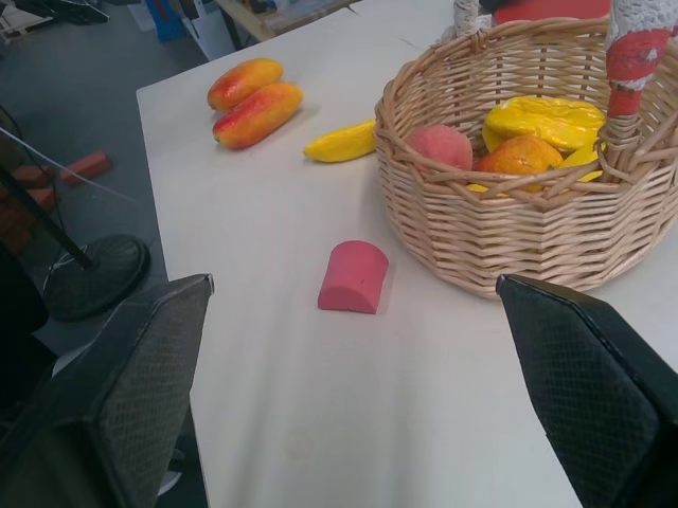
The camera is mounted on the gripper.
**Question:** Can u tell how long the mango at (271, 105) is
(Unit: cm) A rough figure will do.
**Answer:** 11

